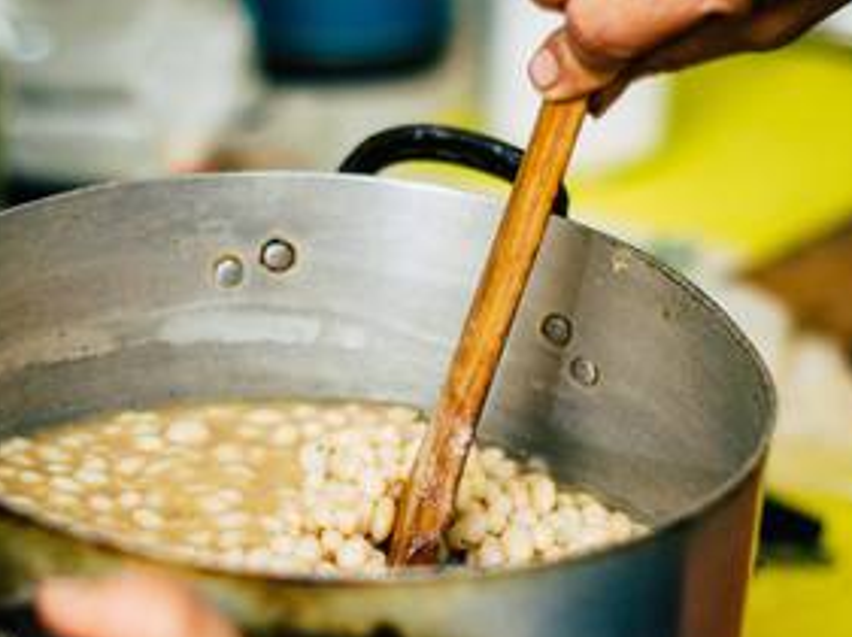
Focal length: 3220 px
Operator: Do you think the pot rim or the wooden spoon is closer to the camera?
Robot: The pot rim
